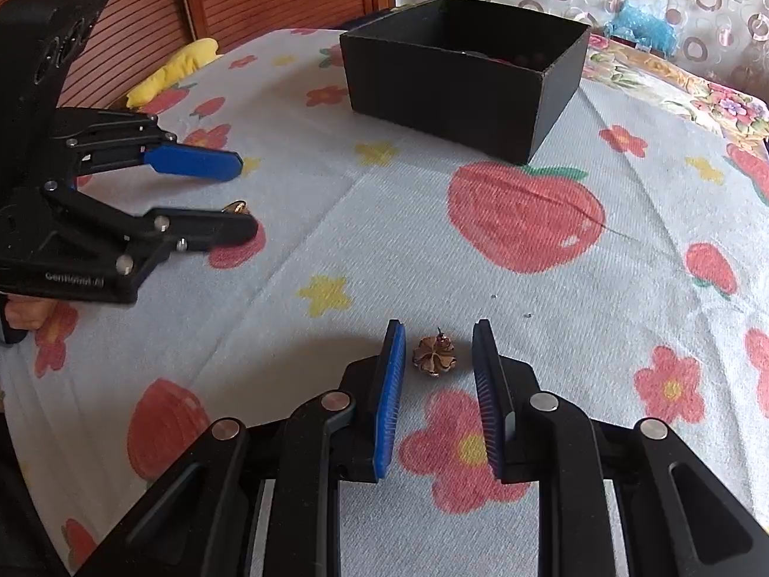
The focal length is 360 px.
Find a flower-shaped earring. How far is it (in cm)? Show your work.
Location: (435, 356)
Edge pixels: (415, 366), (453, 344)
Size in pixels = sqrt((453 - 415)^2 + (366 - 344)^2) = 44 px
Real size ≈ 1.5 cm
Depth = focal length * real size / size in pixels = 360 * 1.5 / 44 = 12.3 cm
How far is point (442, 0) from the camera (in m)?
0.252
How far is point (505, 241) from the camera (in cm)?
15.9
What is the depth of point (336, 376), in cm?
12.0
